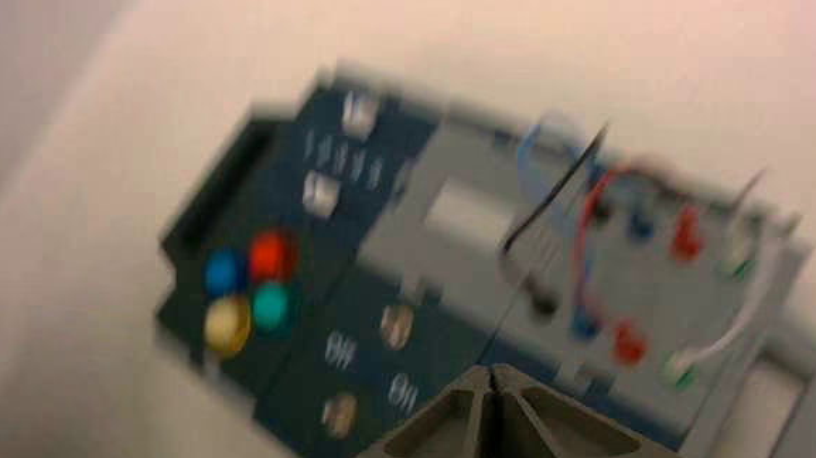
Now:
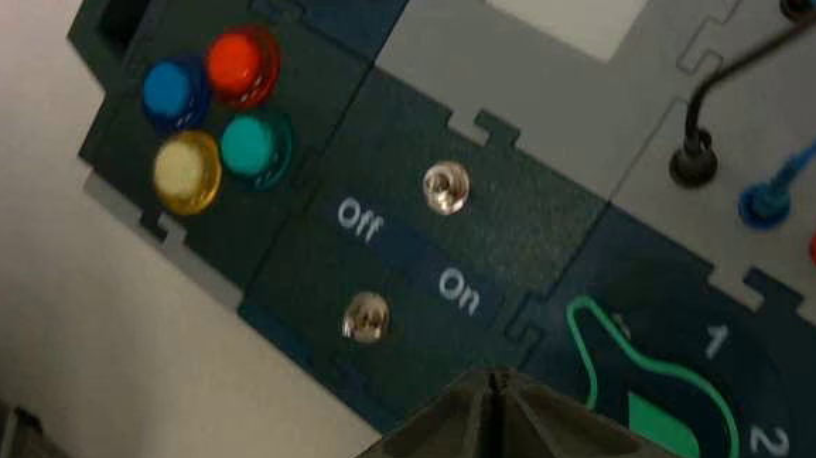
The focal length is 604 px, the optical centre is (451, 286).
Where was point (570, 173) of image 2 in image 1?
[473, 313]
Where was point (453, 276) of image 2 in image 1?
[401, 378]
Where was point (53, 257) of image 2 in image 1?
[101, 408]
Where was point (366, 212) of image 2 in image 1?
[346, 340]
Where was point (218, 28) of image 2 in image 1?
[260, 234]
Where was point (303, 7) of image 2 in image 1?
[315, 222]
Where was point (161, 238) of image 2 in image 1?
[201, 371]
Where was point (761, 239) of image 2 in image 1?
[586, 347]
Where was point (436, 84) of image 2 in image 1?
[393, 264]
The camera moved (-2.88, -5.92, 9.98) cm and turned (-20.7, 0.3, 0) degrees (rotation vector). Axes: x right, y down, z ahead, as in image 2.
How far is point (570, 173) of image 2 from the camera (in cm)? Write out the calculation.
Match in image 1: (473, 313)
Lens distortion: small
Without the rotation = (473, 313) rotated by (20.7, -0.3, 0) degrees = (471, 88)
Parallax in x = 471 - 570 = -99 px
Pixels from centre = 471 - 451 = 20 px
Depth = (focal length × move right - pixels from centre × move ahead) / parallax = (604 × (-2.88) - 20 × 9.98) / (-99) = (-1739.52 - 199.6) / (-99) = -1939.12 / (-99) = 19.6 cm
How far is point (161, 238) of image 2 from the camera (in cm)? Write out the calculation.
Match in image 1: (201, 371)
Lens distortion: small
Without the rotation = (201, 371) rotated by (20.7, -0.3, 0) degrees = (193, 150)
Parallax in y = 150 - 238 = -88 px
Pixels from centre = 150 - 286 = -136 px
Depth = (focal length × move down - pixels from centre × move ahead) / parallax = (604 × (-5.92) - (-136) × 9.98) / (-88) = (-3575.68 - (-1357.28)) / (-88) = -2218.4 / (-88) = 25.2 cm
